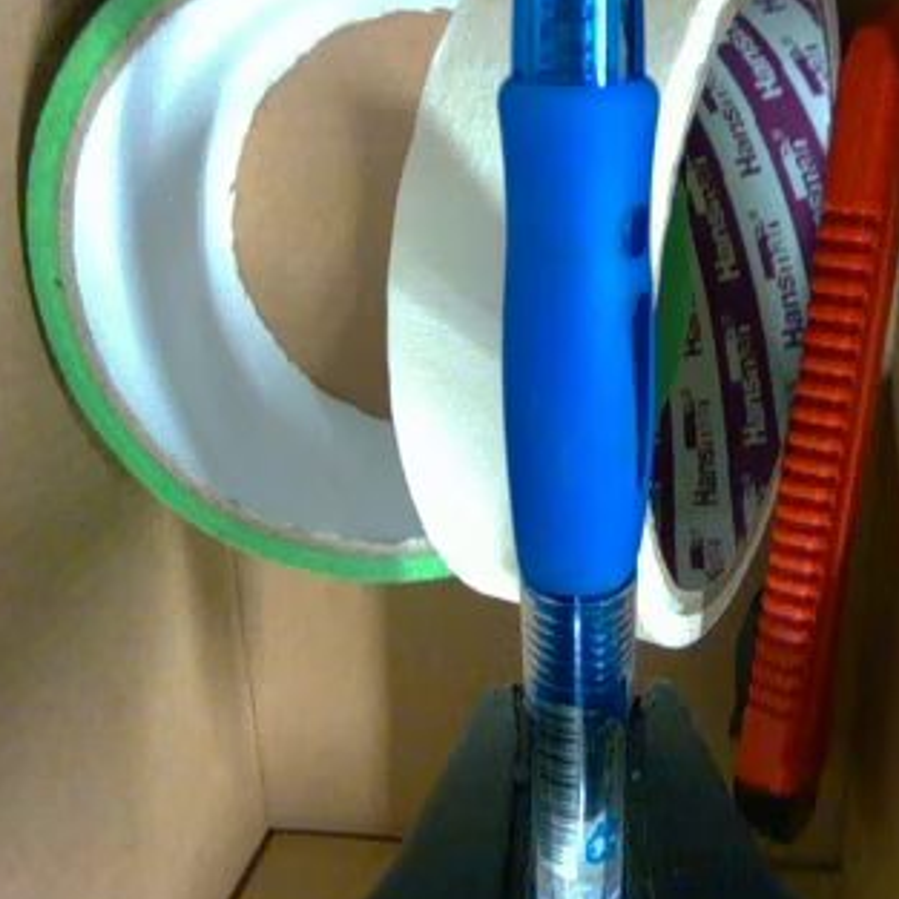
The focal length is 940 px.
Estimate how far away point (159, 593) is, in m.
0.168
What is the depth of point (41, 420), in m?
0.134
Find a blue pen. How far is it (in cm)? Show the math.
Position in the image: (575, 104)
Edges: (506, 396), (653, 396)
Apparent size = 653 - 506 = 147 px
Real size: about 1.1 cm
Distance = focal length * real size / apparent size = 940 * 1.1 / 147 = 7.0 cm
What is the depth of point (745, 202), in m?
0.156
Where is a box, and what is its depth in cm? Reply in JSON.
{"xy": [21, 702], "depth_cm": 13.2}
